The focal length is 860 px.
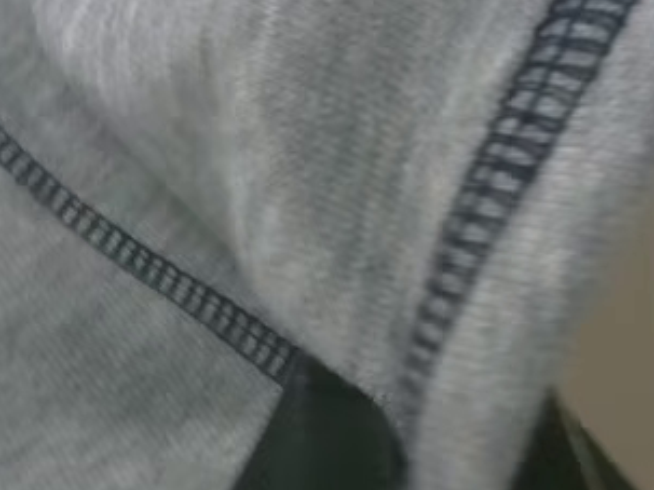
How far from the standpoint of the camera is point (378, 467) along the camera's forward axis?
0.204 feet

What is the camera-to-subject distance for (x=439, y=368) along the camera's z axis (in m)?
0.07

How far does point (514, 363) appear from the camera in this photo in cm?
6.3

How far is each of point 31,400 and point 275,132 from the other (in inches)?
1.57

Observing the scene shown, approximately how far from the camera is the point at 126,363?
0.304 feet

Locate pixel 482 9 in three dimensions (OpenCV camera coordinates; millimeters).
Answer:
(13, -19, 71)

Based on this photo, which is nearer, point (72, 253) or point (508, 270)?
point (508, 270)

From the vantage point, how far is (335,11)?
0.07 meters

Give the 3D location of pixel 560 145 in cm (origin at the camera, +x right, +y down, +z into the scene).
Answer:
(1.7, -0.7, 6.4)

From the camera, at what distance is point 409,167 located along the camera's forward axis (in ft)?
0.24

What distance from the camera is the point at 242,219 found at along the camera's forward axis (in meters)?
0.08

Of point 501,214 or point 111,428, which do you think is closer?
point 501,214

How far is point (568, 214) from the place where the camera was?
0.06 m

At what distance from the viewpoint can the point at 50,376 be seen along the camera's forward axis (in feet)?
0.30

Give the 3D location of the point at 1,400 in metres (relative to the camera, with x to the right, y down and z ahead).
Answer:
(-0.035, 0.017, 0.089)

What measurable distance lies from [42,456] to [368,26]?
0.181ft

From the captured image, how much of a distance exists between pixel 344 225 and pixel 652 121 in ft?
0.09

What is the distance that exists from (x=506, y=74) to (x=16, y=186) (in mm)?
58

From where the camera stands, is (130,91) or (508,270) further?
(130,91)

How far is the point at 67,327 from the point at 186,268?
0.048ft
